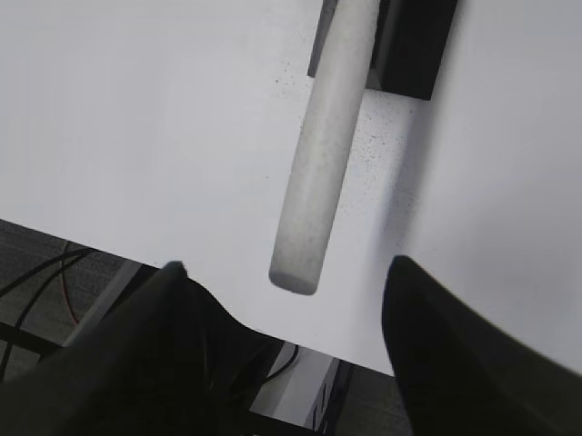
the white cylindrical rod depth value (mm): 148
